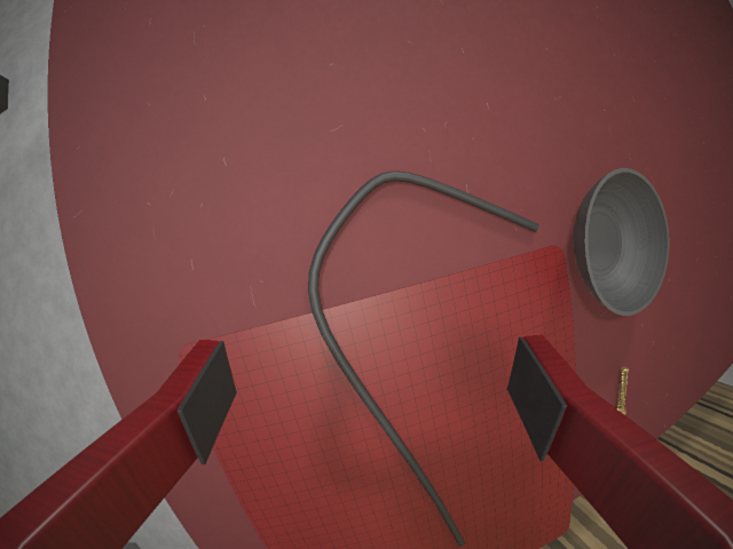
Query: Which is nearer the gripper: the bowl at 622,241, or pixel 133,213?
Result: pixel 133,213
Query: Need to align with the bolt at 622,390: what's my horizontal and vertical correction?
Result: right by 23.7cm and down by 13.4cm
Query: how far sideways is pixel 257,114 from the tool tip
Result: left by 7.1cm
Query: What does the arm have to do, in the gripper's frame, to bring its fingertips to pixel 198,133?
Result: left by 10.8cm, up by 7.3cm and forward by 13.1cm
